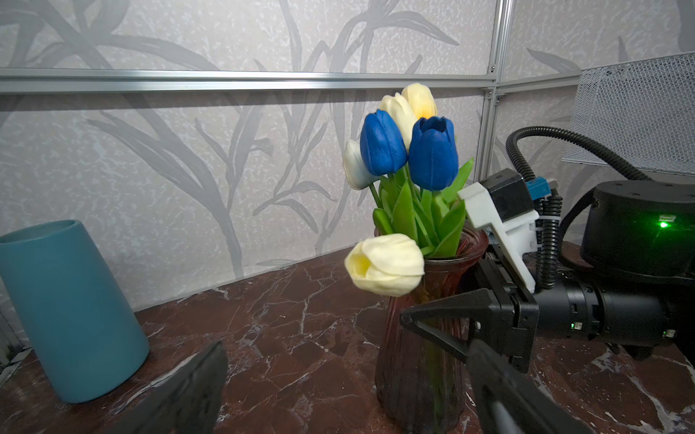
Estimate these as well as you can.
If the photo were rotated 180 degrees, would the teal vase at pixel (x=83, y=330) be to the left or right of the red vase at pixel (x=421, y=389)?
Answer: right
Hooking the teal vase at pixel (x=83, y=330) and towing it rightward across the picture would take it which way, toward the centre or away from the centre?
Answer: toward the centre
